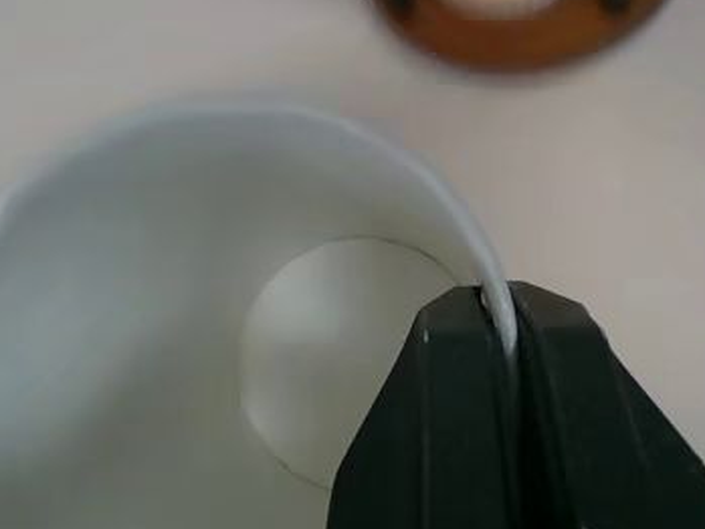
Prompt: If you measured from the camera, how much farther would pixel (x=528, y=55) be than pixel (x=396, y=263) in centimeters? Just the number.
Response: 8.7

Prompt: Along the viewing direction, how far away is pixel (x=148, y=332) in centimeters? Just the number.
Response: 12.5

Prompt: Judging from the image, how far is pixel (x=542, y=85) from pixel (x=497, y=469) in centimeters? Just the number.
Response: 19.2

Prompt: What's the z-distance of pixel (x=497, y=469) from the camera in centimeters? Just the number.
Response: 6.3

Prompt: What's the depth to pixel (x=546, y=320) in centimeters? Just the number.
Response: 7.8

Prompt: Work out how far pixel (x=669, y=13) is from the camera's viewpoint. (in centimeters) Just the number.
Response: 22.4

Prompt: distance camera pixel (x=542, y=85)
(in centimeters) Just the number.
Response: 23.6

